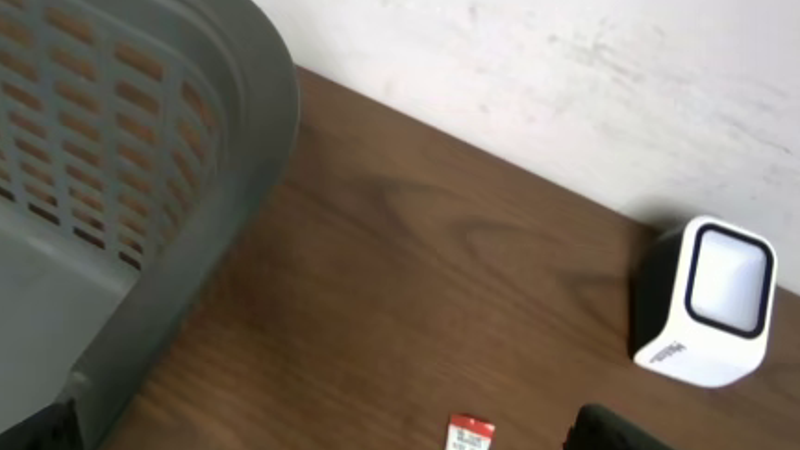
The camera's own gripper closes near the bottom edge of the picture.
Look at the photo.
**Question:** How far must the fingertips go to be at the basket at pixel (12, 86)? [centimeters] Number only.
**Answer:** 29.9

